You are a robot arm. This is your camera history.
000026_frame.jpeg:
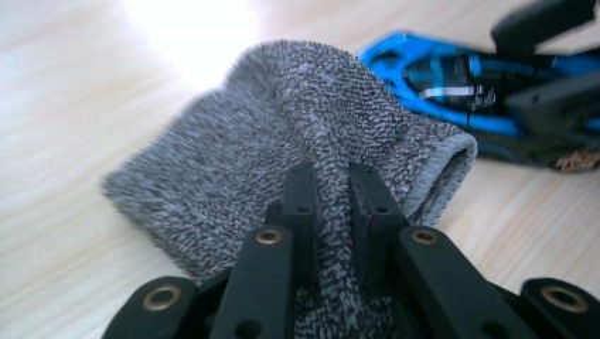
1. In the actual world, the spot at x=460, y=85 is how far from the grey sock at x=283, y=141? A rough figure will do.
10cm.
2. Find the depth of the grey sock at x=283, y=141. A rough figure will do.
10cm.
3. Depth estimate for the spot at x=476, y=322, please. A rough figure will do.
5cm.
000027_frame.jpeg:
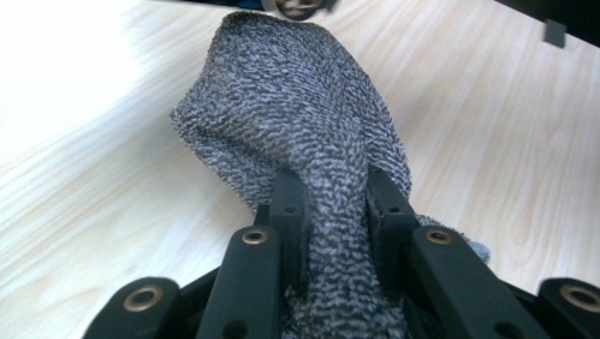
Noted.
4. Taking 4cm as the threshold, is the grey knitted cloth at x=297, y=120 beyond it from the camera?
Yes.
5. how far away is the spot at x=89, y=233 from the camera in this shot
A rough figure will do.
14cm.
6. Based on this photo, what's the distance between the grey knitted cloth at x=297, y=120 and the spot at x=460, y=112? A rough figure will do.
19cm.
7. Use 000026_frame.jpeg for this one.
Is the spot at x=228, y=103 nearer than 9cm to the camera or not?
No.
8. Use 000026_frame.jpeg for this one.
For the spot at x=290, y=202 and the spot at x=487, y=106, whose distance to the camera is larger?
The spot at x=487, y=106.
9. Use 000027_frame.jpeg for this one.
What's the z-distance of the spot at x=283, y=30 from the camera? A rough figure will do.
11cm.
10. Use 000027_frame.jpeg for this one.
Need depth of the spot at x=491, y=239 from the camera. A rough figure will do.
18cm.
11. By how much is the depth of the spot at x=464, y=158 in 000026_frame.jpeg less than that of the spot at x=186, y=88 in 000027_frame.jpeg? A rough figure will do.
10cm.
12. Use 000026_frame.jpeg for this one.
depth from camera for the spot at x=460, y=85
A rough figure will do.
15cm.
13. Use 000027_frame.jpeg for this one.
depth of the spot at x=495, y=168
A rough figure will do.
21cm.
